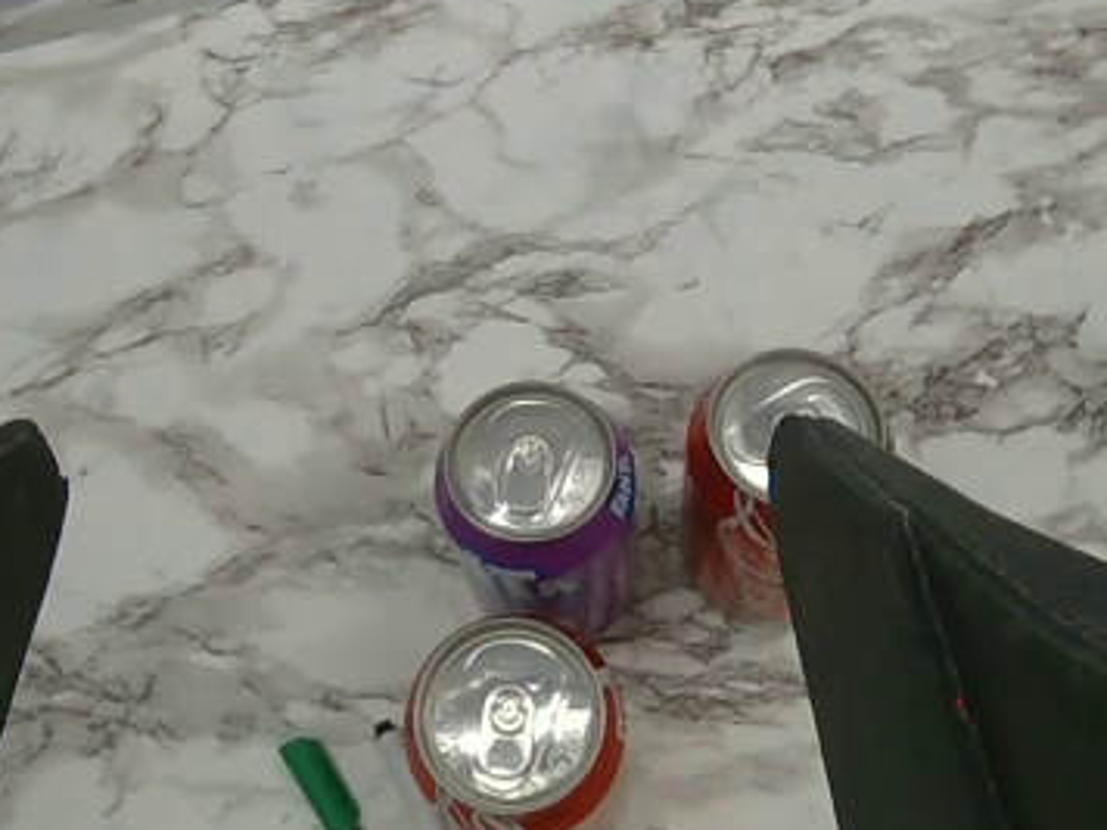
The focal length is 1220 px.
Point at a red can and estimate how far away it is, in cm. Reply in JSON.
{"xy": [511, 713], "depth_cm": 34.2}
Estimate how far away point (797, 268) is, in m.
0.53
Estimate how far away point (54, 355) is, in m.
0.56
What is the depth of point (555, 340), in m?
0.53
